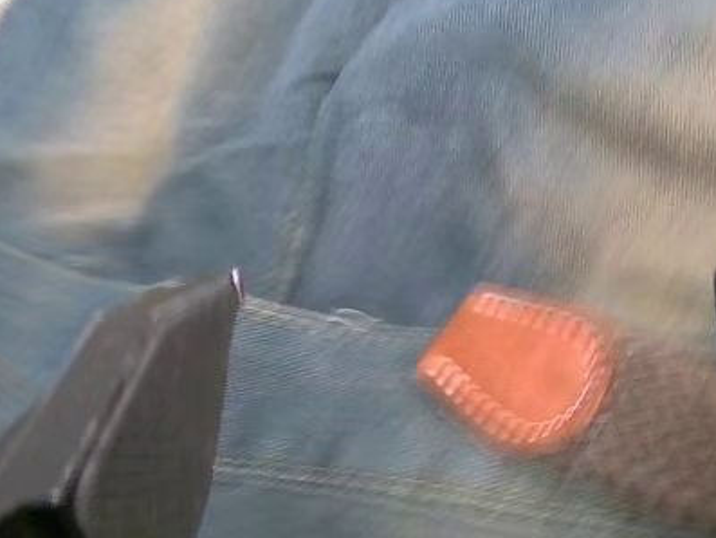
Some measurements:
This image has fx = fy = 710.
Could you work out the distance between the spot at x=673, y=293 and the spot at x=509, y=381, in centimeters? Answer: 3.5
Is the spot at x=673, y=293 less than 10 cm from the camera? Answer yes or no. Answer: no
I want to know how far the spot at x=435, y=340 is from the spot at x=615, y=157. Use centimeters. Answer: 5.4
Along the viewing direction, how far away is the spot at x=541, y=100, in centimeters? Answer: 15.9
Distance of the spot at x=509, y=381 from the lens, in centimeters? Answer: 12.9
